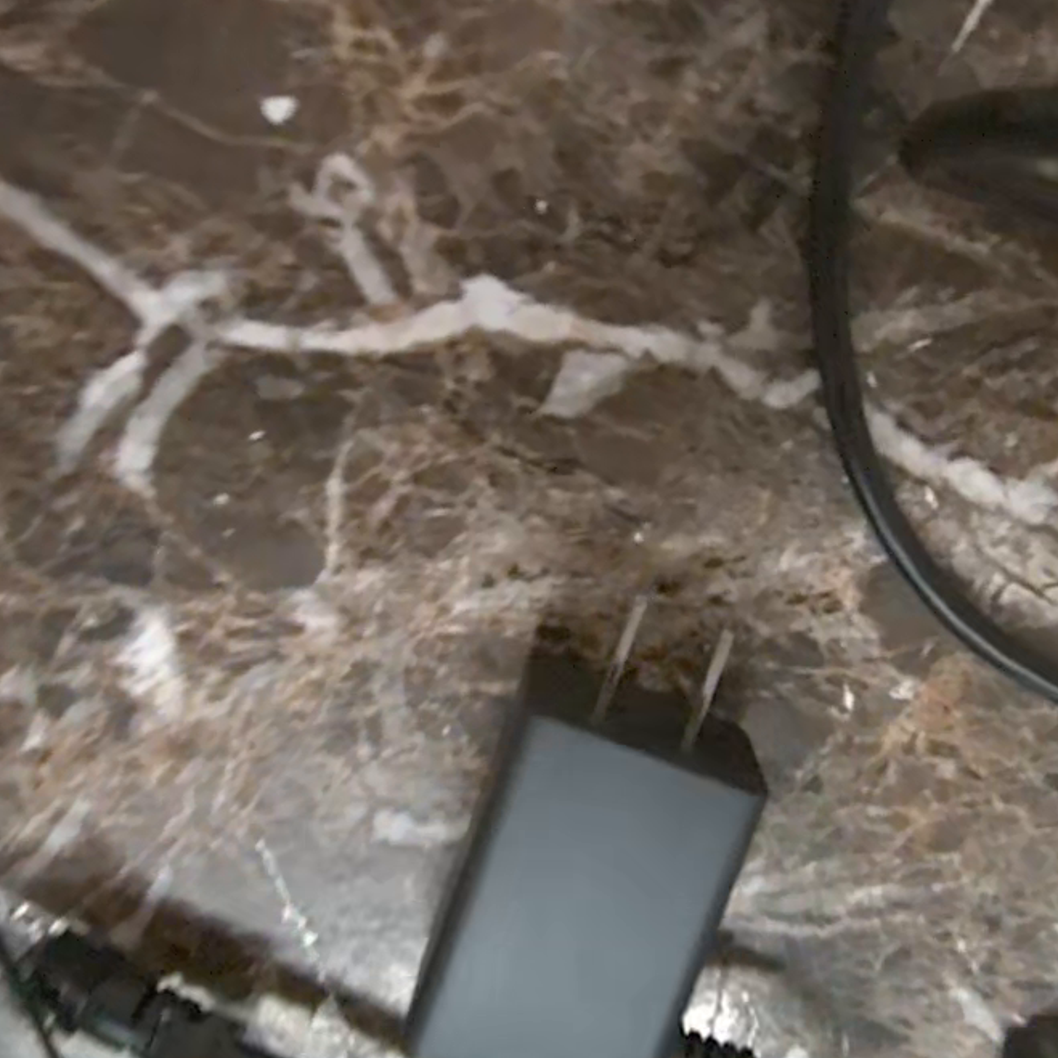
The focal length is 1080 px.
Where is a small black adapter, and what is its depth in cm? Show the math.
Location: (620, 813)
Endpoints: (479, 817), (725, 906)
Span in pixels = sqrt((725 - 479)^2 + (906 - 817)^2) = 262 px
Actual span ≈ 3.4 cm
Distance from the camera = focal length * actual span / span in pixels = 1080 * 3.4 / 262 = 14.0 cm
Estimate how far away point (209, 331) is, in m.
0.15
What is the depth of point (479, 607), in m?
0.16
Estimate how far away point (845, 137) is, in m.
0.15
